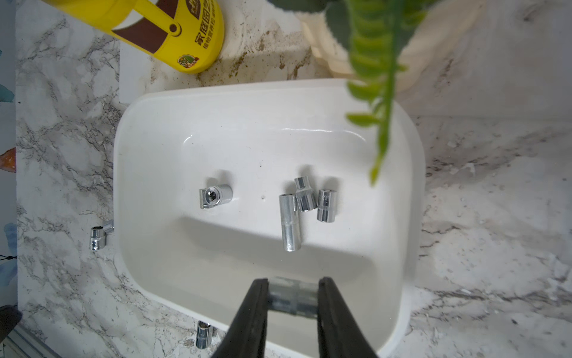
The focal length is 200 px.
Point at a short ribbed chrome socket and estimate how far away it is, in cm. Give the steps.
Location: (304, 191)
Endpoints: (300, 177), (308, 210)
Size in the image = sqrt((308 - 300)^2 + (210 - 177)^2) = 34 px
Physical size: about 2.8 cm
Distance from the camera = focal length * physical size / size in the image = 200 * 2.8 / 34 = 16.5 cm
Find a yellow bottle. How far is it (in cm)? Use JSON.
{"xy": [175, 30], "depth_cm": 15.1}
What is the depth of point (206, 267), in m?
0.211
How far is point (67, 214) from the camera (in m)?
0.334
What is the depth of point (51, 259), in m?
0.358
